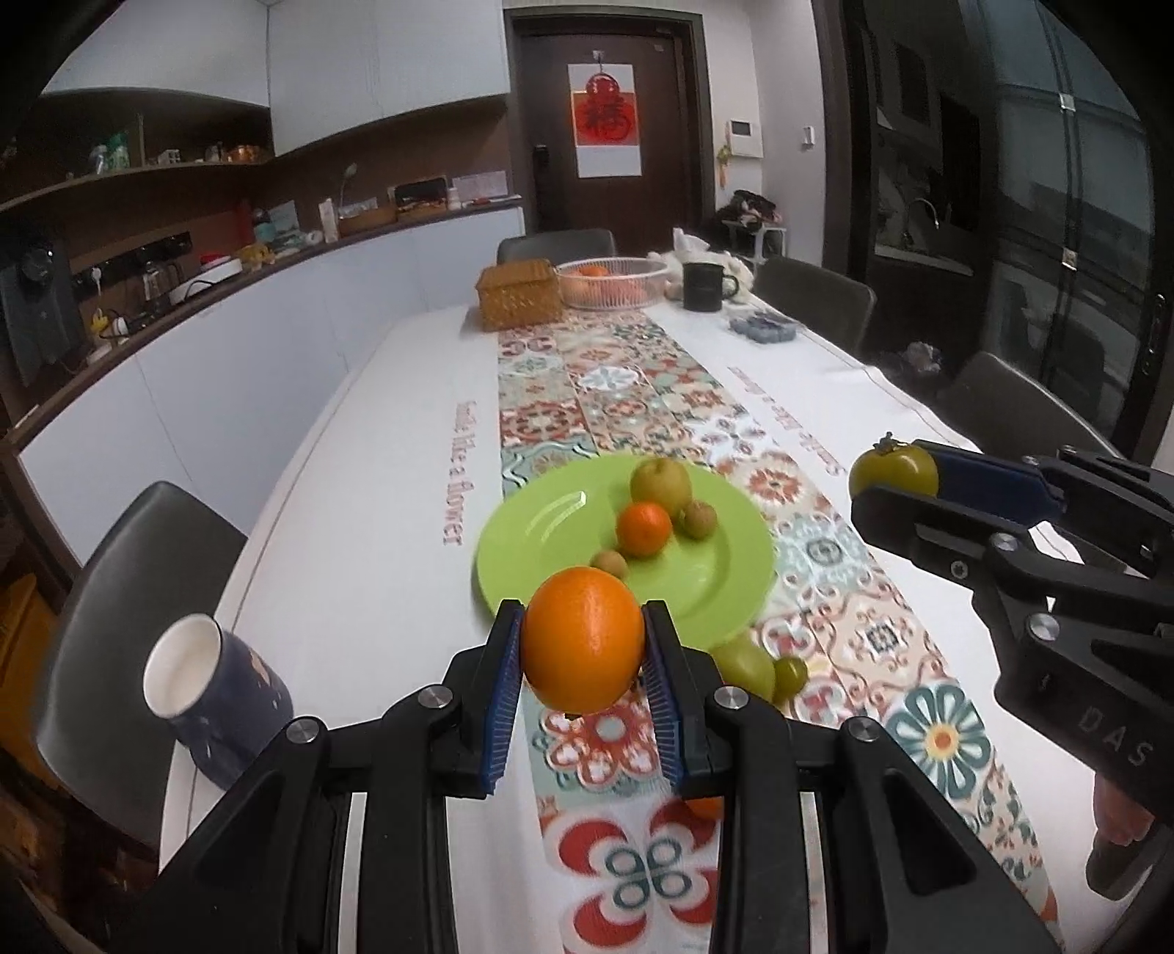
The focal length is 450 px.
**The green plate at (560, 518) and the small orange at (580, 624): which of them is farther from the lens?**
the green plate

